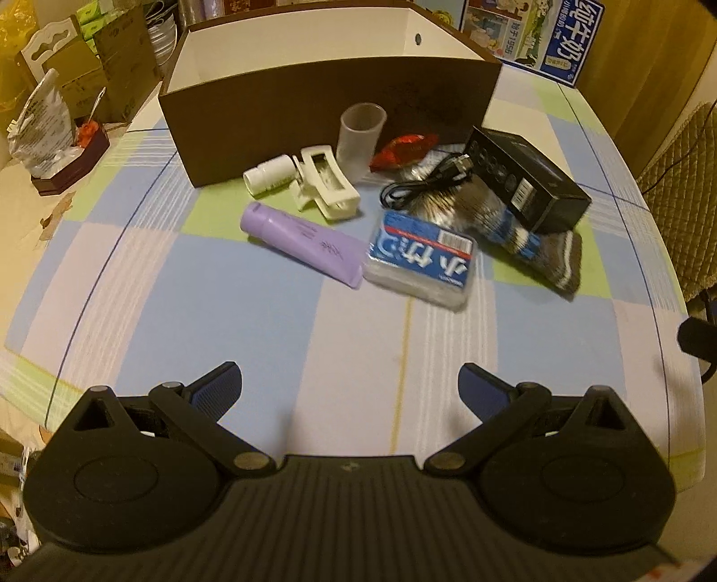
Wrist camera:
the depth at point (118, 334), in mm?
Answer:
About 235 millimetres from the camera.
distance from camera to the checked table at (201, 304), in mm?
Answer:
Around 255 millimetres.
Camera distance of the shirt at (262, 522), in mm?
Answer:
I can't see the shirt here.
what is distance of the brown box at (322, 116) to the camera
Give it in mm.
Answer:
That's 290 millimetres.
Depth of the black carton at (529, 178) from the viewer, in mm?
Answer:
It's about 259 millimetres away.
